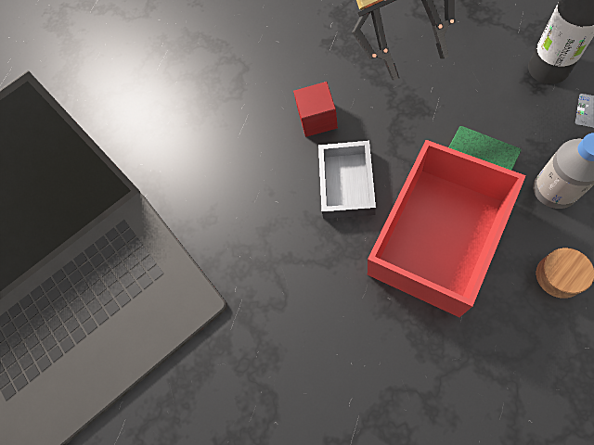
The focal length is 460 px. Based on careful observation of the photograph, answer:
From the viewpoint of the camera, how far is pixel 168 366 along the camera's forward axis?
614mm

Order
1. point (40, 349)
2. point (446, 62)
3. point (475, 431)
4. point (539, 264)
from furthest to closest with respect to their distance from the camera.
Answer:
1. point (446, 62)
2. point (40, 349)
3. point (539, 264)
4. point (475, 431)

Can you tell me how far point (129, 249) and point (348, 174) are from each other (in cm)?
33.8

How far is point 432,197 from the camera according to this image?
64.6 centimetres

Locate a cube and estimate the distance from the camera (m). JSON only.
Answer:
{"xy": [316, 108], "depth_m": 0.667}

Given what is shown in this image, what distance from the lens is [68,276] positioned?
0.668 m

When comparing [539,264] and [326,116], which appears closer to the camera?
[539,264]

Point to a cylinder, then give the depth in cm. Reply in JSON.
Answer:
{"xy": [565, 273], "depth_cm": 56.0}

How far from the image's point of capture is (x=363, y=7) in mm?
550

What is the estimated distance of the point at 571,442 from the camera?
522 mm

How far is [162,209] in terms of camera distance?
700 mm

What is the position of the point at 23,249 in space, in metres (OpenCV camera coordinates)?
(-0.391, 0.039, 0.657)

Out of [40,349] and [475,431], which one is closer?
[475,431]

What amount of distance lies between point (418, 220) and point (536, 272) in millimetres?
162

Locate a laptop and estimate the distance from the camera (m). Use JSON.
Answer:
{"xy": [80, 275], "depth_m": 0.665}

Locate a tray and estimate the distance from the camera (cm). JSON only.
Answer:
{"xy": [346, 180], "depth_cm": 67.3}

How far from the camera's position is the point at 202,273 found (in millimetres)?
644

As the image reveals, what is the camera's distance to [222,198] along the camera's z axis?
693 mm

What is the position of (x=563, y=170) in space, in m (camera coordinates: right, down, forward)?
(0.319, -0.063, 0.550)

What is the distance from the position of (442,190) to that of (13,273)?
625 millimetres

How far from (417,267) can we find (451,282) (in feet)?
0.155
